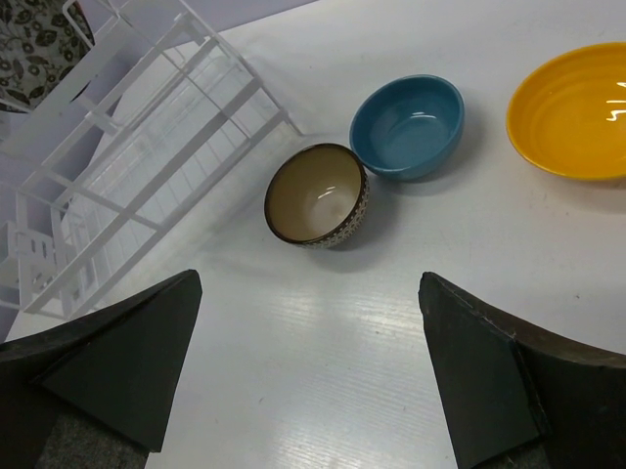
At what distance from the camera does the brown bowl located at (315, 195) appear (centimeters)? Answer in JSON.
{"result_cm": 43.4}
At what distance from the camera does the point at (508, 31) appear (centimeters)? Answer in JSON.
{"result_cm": 42.4}
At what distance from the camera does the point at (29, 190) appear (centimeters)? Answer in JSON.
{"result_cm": 61.9}
